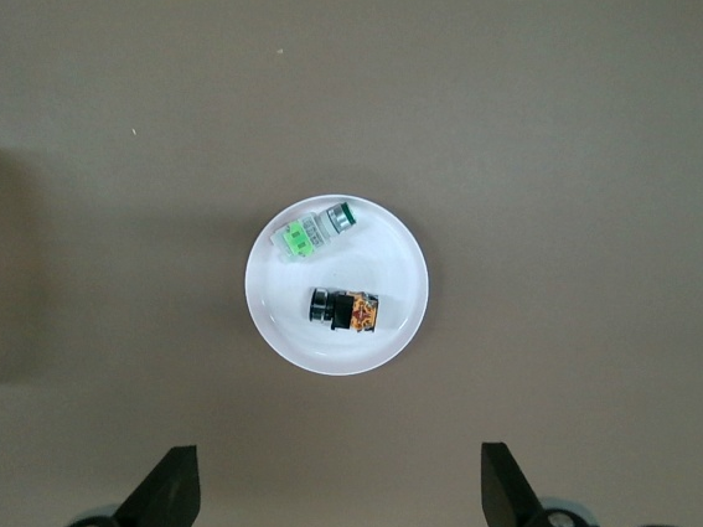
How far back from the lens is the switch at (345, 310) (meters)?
0.475 m
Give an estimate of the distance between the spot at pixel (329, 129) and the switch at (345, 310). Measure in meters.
0.179 m
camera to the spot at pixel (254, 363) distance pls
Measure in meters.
0.519 m
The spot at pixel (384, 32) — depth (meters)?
0.461 m
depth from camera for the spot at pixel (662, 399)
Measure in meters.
0.489 m
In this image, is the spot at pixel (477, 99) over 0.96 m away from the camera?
no
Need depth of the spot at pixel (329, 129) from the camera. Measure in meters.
0.478 m
